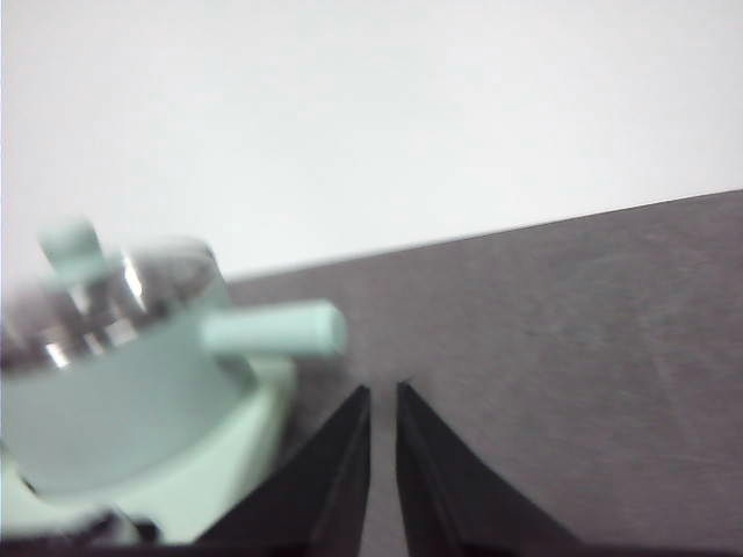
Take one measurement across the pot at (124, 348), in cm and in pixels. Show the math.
Physical size ~ 15.3 cm
Opposite edges: (76, 223), (206, 433)
Size in the image = sqrt((206 - 76)**2 + (433 - 223)**2) = 247 px
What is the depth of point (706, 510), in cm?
26.9
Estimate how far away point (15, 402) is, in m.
0.281
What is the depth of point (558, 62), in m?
0.646
